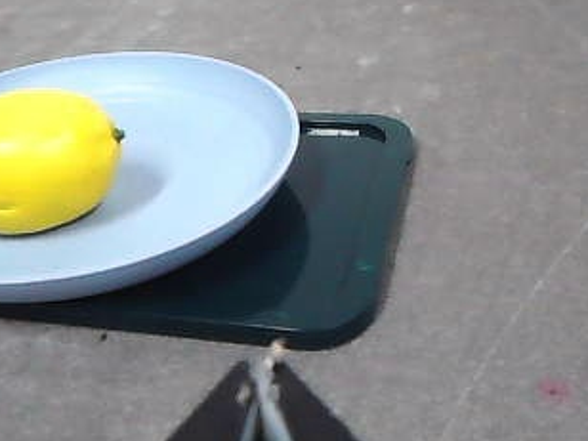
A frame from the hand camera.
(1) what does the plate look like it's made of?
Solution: it looks like smooth plastic.
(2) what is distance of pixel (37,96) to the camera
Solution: 351 millimeters
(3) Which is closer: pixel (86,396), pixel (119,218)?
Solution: pixel (86,396)
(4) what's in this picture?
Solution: a yellow lemon-like fruit sits on a light blue plate, which rests on a dark green board or tray on a grey surface, with gripper tips at the bottom edge.
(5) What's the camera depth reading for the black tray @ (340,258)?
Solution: 343 millimeters
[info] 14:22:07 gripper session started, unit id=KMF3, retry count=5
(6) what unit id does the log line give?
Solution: KMF3
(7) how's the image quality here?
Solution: it's a bit soft and low-res, but evenly lit enough to make things out.
